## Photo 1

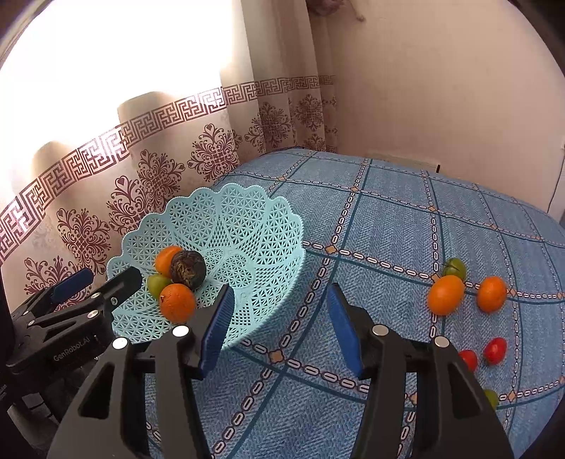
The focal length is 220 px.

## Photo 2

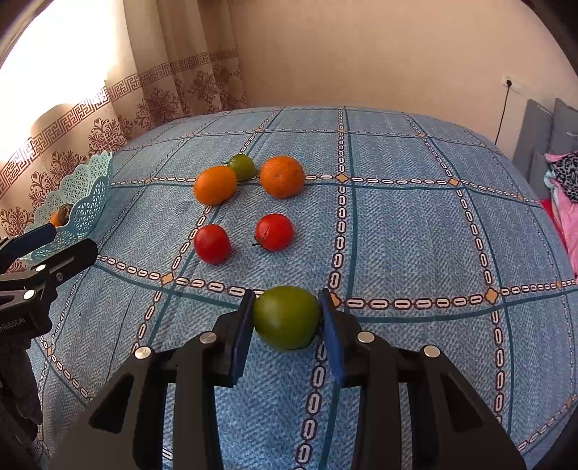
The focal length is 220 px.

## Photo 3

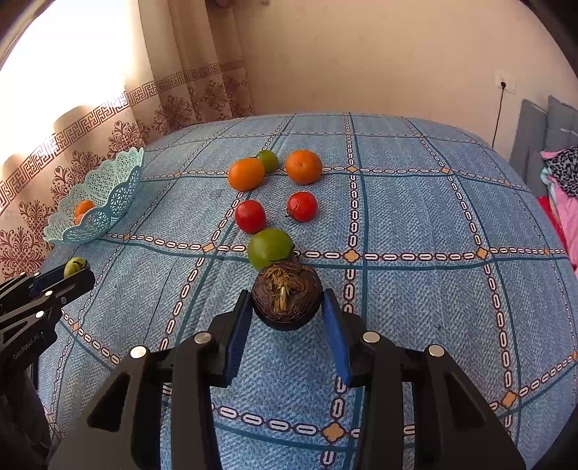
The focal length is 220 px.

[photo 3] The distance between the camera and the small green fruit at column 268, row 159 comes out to 25.9 cm.
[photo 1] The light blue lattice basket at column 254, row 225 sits 25.5 cm from the camera.
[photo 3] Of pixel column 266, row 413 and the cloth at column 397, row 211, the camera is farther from the cloth at column 397, row 211.
